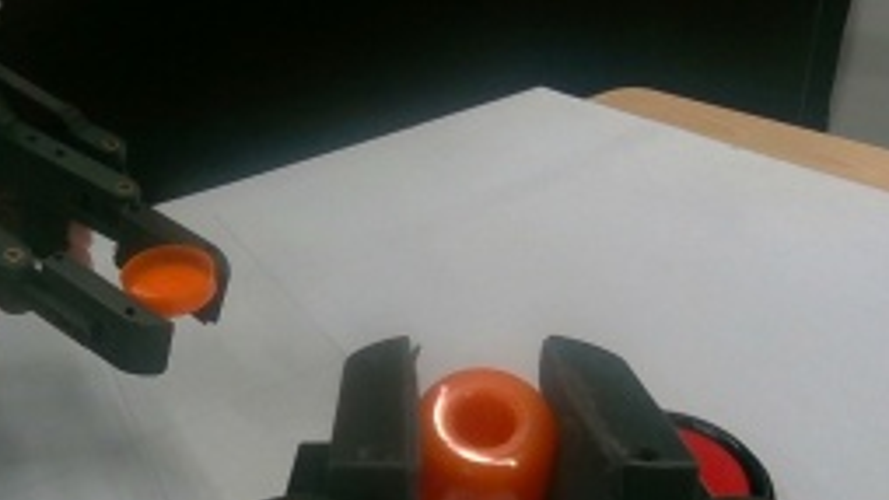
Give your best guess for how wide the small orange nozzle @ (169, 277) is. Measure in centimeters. 2.6 centimeters
